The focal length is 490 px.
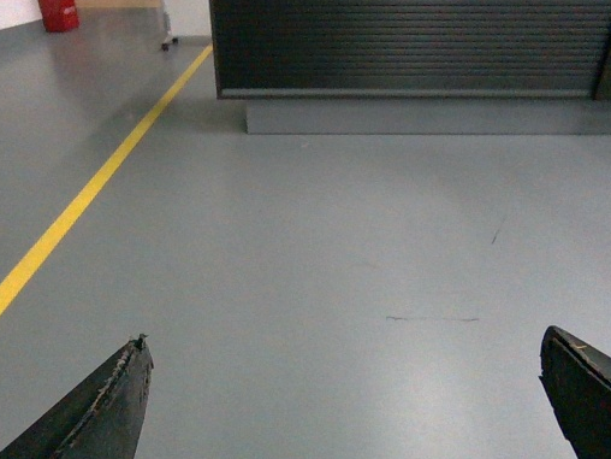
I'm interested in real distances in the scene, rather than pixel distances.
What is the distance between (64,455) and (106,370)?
0.019m

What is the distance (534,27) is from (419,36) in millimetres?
365

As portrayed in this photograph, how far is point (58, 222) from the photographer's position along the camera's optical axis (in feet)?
4.160

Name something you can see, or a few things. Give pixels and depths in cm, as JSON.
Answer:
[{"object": "checkout", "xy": [421, 13], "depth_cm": 152.0}]

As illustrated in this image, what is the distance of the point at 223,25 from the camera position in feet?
5.032

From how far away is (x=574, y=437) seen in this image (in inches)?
3.49

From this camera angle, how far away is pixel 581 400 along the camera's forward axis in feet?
0.280

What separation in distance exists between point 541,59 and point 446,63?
1.018 feet

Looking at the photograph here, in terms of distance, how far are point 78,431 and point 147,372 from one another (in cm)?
2.7

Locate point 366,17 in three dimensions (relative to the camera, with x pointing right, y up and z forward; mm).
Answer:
(190, 665, 1523)

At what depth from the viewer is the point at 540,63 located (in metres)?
1.595

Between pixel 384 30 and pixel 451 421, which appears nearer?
pixel 451 421

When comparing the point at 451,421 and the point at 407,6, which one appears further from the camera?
the point at 407,6

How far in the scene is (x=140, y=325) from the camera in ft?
3.062

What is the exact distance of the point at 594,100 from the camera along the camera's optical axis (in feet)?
5.382

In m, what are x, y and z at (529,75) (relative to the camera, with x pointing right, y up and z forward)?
(0.743, 0.512, 1.612)

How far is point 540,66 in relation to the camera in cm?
159.9
